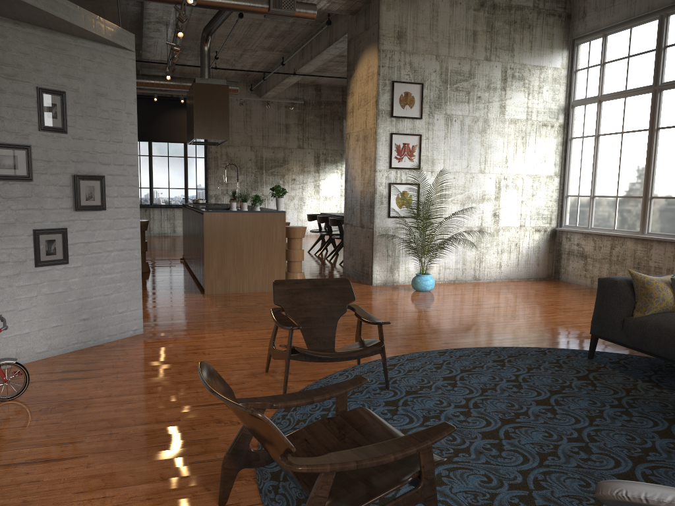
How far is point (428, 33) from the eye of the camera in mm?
9611

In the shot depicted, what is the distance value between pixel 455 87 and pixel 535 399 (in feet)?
22.2

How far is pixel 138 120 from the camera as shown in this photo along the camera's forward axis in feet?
61.4

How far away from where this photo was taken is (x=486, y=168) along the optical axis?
10297 millimetres

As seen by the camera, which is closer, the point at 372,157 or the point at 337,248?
the point at 372,157

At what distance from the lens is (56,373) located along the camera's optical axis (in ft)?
16.3

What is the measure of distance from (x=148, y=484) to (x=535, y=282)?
346 inches

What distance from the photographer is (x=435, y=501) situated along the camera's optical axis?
8.20ft

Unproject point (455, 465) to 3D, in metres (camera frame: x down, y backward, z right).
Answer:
(1.13, -3.41, 0.69)

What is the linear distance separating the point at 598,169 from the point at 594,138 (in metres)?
0.55

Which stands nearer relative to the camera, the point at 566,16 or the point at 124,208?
the point at 124,208

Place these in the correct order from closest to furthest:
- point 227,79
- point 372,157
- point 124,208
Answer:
1. point 124,208
2. point 372,157
3. point 227,79

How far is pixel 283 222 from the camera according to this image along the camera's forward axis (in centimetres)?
903

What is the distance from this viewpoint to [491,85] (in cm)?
1011

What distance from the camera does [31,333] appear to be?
5259 millimetres

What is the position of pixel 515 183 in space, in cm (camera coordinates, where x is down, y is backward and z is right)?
(-159, -1054, 322)

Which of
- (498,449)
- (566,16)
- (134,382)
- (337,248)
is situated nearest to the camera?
(498,449)

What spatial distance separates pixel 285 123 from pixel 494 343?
15581 millimetres

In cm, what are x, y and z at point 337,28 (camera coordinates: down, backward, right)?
(-505, -1208, 1)

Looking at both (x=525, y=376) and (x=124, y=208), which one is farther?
(x=124, y=208)

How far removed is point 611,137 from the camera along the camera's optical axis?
9.74m

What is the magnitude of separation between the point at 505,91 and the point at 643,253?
3585mm

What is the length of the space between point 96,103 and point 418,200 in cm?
512
